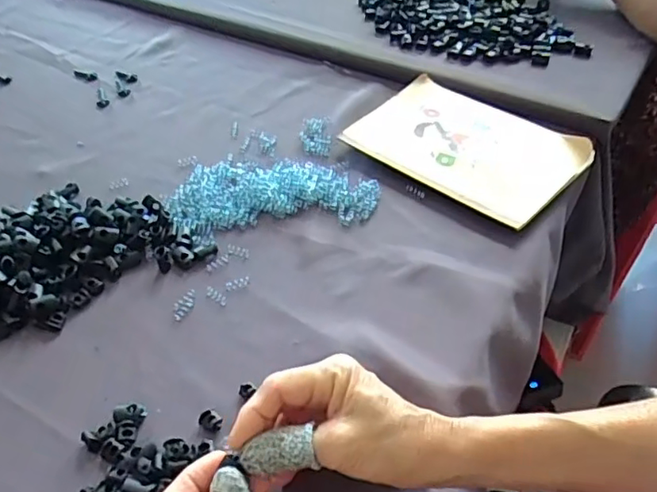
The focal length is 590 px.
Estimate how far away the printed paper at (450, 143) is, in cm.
58.3
